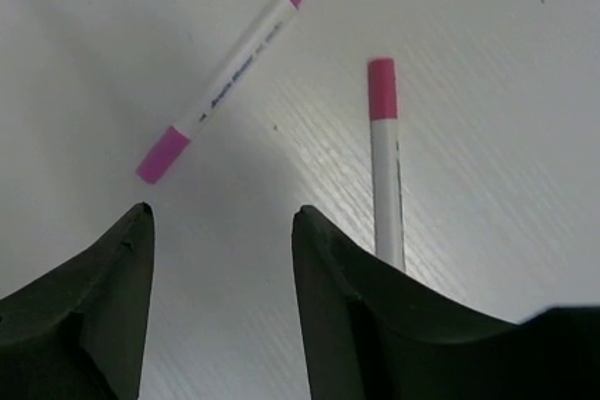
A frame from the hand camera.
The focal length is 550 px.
jaw tips to the thin white pink-capped pen at pixel [380, 69] forward along the gripper's axis (cm) ... 12.3
end effector to the magenta cap at pixel [168, 148] axial (cm) ... 9.7
L/R of the thin white pink-capped pen at pixel [380, 69] w.r.t. gripper ... right
sideways alignment to the magenta cap at pixel [168, 148] (cm; positive means right) ... -2.8
